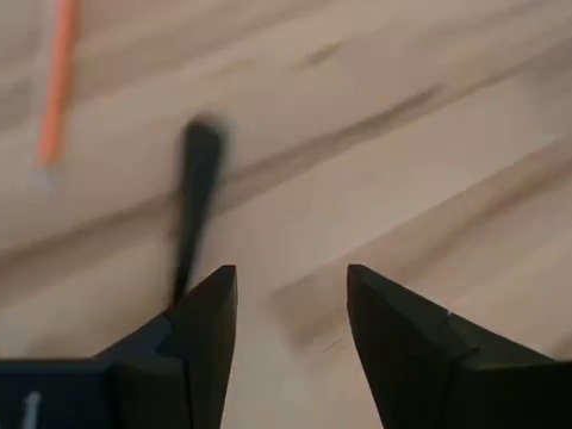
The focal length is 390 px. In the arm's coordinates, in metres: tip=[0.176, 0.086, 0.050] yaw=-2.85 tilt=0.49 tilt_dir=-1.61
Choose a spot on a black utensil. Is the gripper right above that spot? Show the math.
Black utensil: at (193, 190)
Spot straight below the gripper: (258, 277)
Error right in the picture ≈ -0.029 m
Error up in the picture ≈ 0.038 m
Picture right, in the arm's axes = (cos(yaw), sin(yaw)) = (cos(-2.85), sin(-2.85)) = (-0.958, -0.287)
Picture up, in the arm's axes = (-sin(yaw), cos(yaw)) = (0.287, -0.958)
Move = error right * picture right + error up * picture up = -0.029 * (-0.958, -0.287) + 0.038 * (0.287, -0.958) = (0.039, -0.028) m
Target = tip + move = (0.176, 0.086) + (0.039, -0.028) = (0.215, 0.058) m
Length of the move = sqrt(0.039^2 + (-0.028)^2) = 0.048 m
Lined up (within 0.02 m)? 0.048 >= 0.02, so no
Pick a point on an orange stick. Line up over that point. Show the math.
Orange stick: at (55, 82)
Spot straight below the gripper: (258, 277)
Error right in the picture ≈ -0.088 m
Error up in the picture ≈ 0.083 m
Picture right, in the arm's axes = (cos(yaw), sin(yaw)) = (cos(-2.85), sin(-2.85)) = (-0.958, -0.287)
Picture up, in the arm's axes = (-sin(yaw), cos(yaw)) = (0.287, -0.958)
Move = error right * picture right + error up * picture up = -0.088 * (-0.958, -0.287) + 0.083 * (0.287, -0.958) = (0.108, -0.054) m
Target = tip + move = (0.176, 0.086) + (0.108, -0.054) = (0.284, 0.032) m
Length of the move = sqrt(0.108^2 + (-0.054)^2) = 0.121 m
Lined up already (within 0.02 m)? 0.121 >= 0.02, so no
